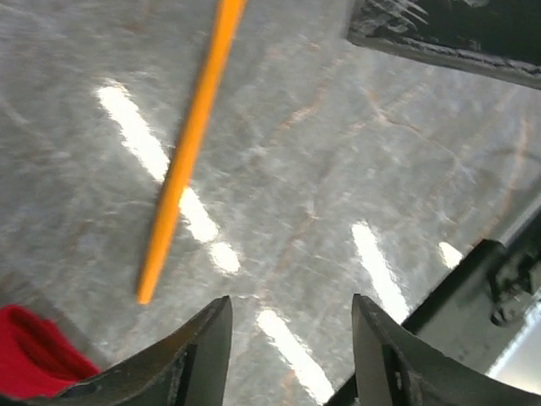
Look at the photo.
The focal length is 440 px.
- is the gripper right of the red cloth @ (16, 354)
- yes
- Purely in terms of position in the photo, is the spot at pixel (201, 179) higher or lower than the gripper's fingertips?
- higher
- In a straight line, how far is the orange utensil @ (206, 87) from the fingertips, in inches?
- approx. 4.0 inches
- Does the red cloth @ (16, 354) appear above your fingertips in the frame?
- no
